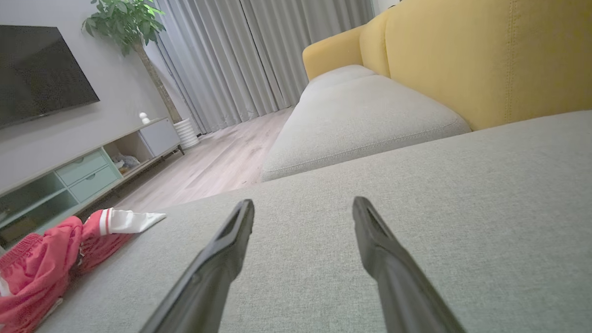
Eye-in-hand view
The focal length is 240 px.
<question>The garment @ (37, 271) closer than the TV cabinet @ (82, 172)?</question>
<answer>yes</answer>
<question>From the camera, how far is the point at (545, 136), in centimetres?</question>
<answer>32 cm</answer>
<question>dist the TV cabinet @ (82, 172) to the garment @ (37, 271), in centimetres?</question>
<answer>209 cm</answer>
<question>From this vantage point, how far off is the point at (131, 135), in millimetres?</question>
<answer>2595 mm</answer>
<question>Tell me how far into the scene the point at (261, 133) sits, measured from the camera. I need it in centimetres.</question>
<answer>278 cm</answer>
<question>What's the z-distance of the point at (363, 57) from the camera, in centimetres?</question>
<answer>251 cm</answer>
